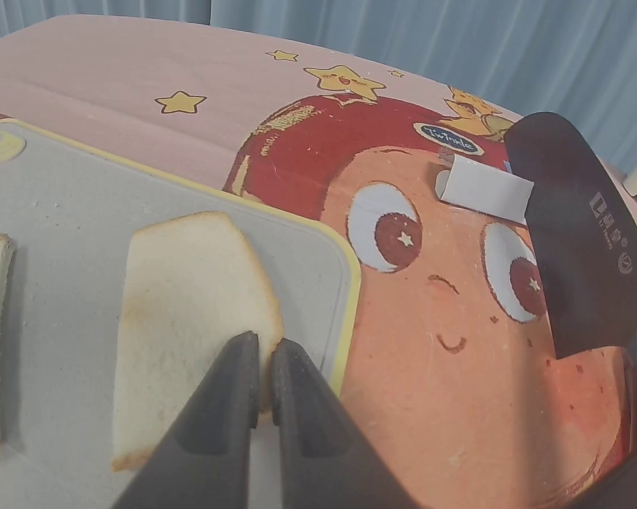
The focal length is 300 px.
Is the spot at (305,381) in front of the spot at (208,232), as seen from the camera? Return JSON.
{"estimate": true}

Need depth of the spot at (141,399) from the camera. I need it in centimeters. Return JSON.
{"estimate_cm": 7.6}

I need the actual distance from the spot at (208,232) to the spot at (362,201), not the on-screen one. I need it in centimeters. Return JSON.
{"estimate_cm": 8.5}

Report the depth value at the spot at (362,201). I need it in centimeters. Return JSON.
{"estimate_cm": 15.8}

Range to the spot at (17,259)? I need it in centimeters. Return JSON.
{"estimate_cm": 8.3}

Can you tell how far the spot at (128,433) is from the camera? I need it in centimeters. Return JSON.
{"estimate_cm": 7.0}

